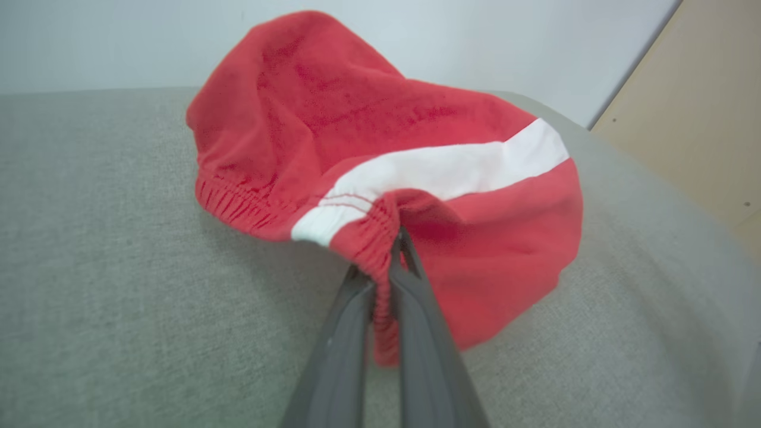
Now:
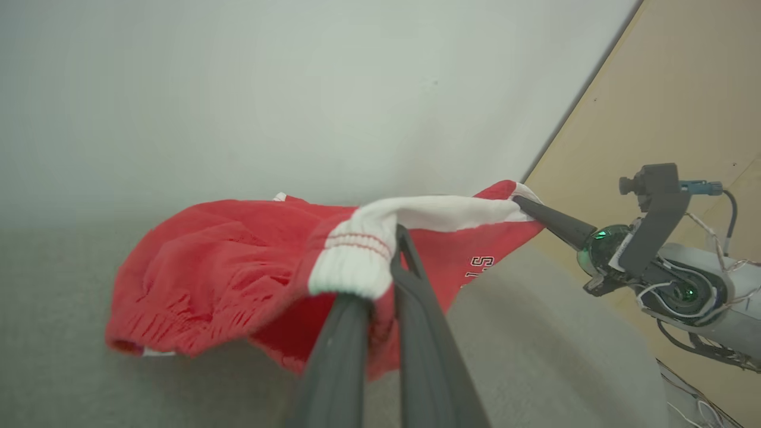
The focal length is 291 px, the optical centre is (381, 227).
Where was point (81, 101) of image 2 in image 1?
out of view
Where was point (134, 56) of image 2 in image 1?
out of view
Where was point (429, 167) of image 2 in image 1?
[495, 49]
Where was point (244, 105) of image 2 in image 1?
out of view
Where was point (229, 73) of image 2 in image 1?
out of view
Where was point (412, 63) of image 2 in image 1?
out of view
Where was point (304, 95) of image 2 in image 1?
out of view
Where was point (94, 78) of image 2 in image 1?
out of view
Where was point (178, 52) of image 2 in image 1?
out of view
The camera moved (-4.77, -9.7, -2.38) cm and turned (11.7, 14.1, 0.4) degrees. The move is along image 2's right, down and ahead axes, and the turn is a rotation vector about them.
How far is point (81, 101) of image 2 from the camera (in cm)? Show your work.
Match in image 1: out of view, so can't triangulate
Depth by eye ≈ 28.3 cm
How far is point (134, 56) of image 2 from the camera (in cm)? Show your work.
Match in image 1: out of view, so can't triangulate
Depth by eye ≈ 29.2 cm
